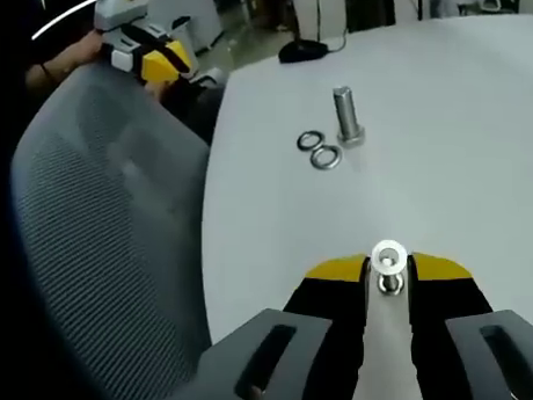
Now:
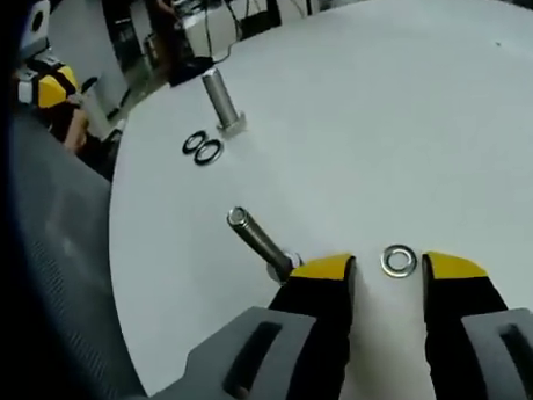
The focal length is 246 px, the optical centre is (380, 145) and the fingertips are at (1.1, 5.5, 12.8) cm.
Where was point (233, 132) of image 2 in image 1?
[352, 144]
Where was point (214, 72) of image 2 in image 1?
[347, 94]
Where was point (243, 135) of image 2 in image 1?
[362, 148]
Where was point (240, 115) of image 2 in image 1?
[361, 130]
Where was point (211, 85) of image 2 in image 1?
[341, 103]
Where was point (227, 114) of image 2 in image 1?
[350, 128]
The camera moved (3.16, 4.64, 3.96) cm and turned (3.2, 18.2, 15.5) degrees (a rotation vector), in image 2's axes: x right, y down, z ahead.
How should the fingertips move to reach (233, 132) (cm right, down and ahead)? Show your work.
Match in image 1: (352, 144)
Lens distortion: large, but it mostly cancels out here
With the camera's turn undone = (352, 144) rotated by (-3.2, -18.2, -15.5) degrees = (271, 178)
Shift in y = 178 − 132 = 46 px
Pixels from centre = 178 − 145 = 33 px
Depth = (focal length × move down − pixels from centre × move ahead) ÷ shift = (246 × 4.64 − 33 × 3.96) ÷ 46 = (1141.44 − 130.68) ÷ 46 = 1010.76 ÷ 46 = 22.0 cm
Right of the camera ≈ -15.1 cm
Down from the camera ≈ -1.3 cm
Offset = (right, down, depth) − fingertips = (-15.1, -1.3, 22.0) − (1.1, 5.5, 12.8) = (-16.2, -6.8, 9.2) cm
Between the fingers? no
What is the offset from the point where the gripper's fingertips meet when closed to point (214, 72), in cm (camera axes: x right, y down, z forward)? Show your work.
Match in image 1: (347, 94)
Lens distortion: too large to triangulate
Estimated depth ≈ 17.5 cm
Right of the camera ≈ -14.7 cm
Down from the camera ≈ -6.5 cm
Offset = (right, down, depth) − fingertips = (-14.7, -6.5, 17.5) − (1.1, 5.5, 12.8) = (-15.8, -12.0, 4.7) cm
Between the fingers? no
